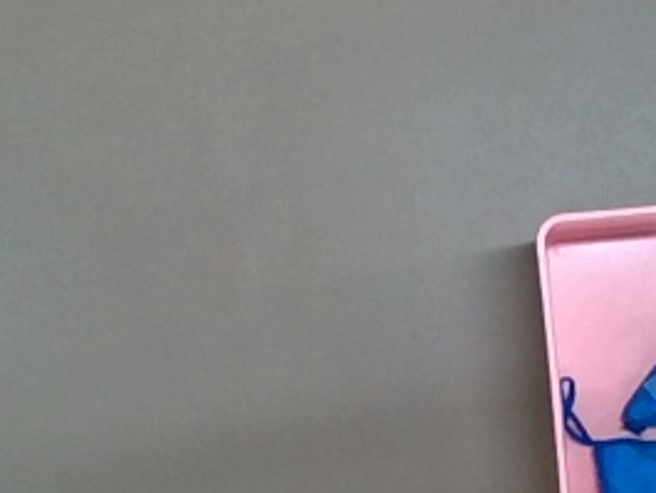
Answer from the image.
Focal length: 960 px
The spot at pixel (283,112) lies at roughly 640 mm from the camera.
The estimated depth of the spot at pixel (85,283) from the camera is 661 mm.
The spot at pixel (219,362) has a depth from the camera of 646 mm.
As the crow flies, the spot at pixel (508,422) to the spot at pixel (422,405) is 58 mm.
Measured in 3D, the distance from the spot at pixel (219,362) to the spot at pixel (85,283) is 101 mm.
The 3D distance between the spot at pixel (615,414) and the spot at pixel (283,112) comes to 290 mm.
